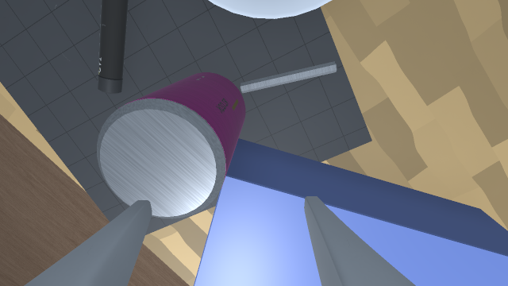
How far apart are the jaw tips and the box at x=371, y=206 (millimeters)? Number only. 125
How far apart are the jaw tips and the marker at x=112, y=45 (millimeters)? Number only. 170
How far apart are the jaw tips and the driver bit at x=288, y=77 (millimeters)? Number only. 135
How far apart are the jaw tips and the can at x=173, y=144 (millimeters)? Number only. 39
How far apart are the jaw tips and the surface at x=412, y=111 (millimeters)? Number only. 195
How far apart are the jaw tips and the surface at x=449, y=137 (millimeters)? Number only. 224
